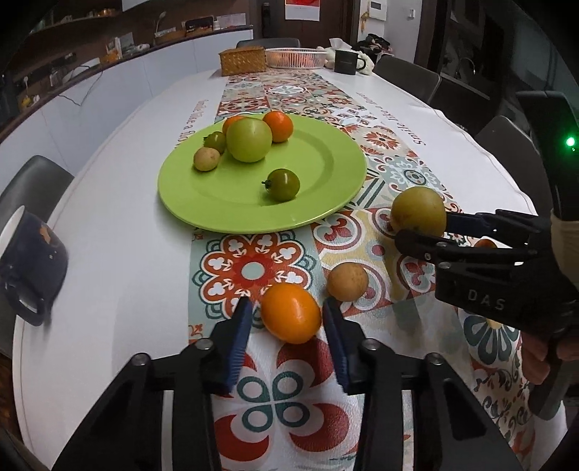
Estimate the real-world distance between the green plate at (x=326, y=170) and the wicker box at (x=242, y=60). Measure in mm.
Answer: 669 mm
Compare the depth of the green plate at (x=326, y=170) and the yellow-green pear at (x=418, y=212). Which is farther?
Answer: the green plate
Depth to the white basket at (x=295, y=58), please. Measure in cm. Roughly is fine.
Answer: 59 cm
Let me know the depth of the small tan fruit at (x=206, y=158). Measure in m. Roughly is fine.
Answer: 0.20 m
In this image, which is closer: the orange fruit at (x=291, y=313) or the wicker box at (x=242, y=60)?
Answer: the orange fruit
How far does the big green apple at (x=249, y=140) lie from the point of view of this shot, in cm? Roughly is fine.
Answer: 20 cm
